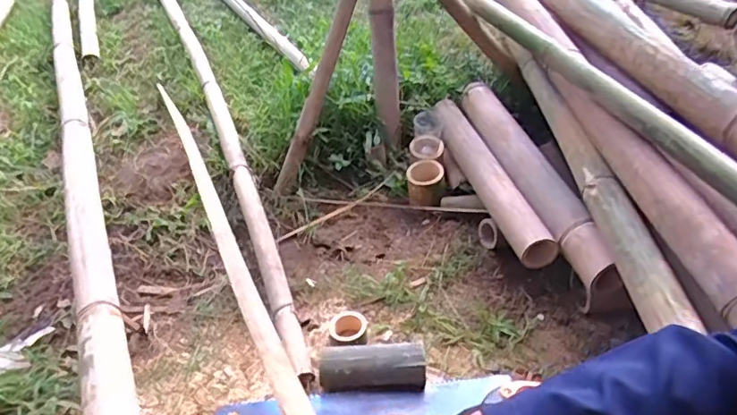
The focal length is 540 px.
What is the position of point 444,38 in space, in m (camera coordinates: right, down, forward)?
(0.238, -0.531, 1.715)

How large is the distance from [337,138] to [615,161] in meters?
0.634

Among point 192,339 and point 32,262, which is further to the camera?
point 32,262

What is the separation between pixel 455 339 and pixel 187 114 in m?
0.919

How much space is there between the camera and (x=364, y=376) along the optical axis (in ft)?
2.717

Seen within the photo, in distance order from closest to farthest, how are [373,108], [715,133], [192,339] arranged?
[715,133] < [192,339] < [373,108]

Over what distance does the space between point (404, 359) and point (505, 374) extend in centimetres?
15.9

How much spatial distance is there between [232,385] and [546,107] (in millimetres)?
809

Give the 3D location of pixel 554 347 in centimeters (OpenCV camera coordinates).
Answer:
(31.1, 23.4, 91.2)

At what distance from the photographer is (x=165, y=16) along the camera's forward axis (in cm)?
196.7

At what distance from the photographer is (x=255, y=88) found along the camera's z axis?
4.810 ft

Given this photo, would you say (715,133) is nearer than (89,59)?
Yes

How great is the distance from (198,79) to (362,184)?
0.626m

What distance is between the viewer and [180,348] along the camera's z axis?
3.149 feet

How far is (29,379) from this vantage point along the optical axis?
0.896m

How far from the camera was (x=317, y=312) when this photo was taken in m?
0.991

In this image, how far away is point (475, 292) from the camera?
3.303ft

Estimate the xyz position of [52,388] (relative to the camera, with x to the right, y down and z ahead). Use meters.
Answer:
(-0.514, 0.294, 0.886)

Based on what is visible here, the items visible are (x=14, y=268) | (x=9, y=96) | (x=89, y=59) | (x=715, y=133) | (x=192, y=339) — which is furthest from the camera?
(x=89, y=59)

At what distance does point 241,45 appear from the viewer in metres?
1.693

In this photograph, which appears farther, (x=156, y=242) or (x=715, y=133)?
(x=156, y=242)

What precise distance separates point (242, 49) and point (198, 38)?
0.668ft

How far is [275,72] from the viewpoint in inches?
58.74
